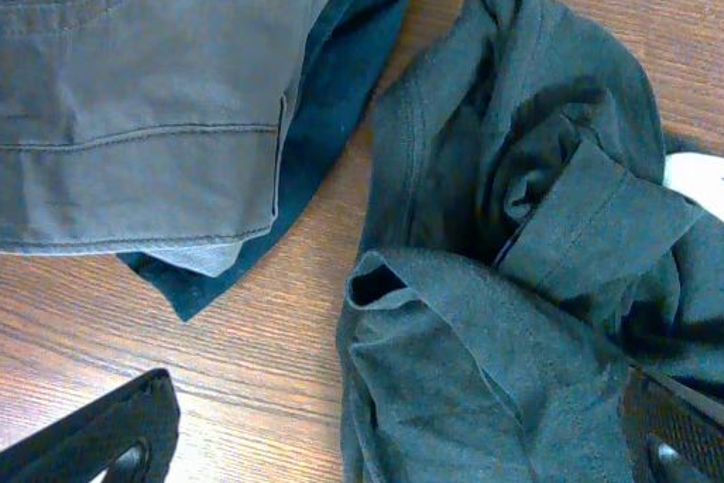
Question: Rotate the picture 90 degrees clockwise: which edge, bottom or top, is the grey garment at x=126, y=72 now closer to?
Answer: Top

Question: Should the camera swing left or right to bring the grey garment at x=126, y=72 toward the centre of the view?
Answer: Left

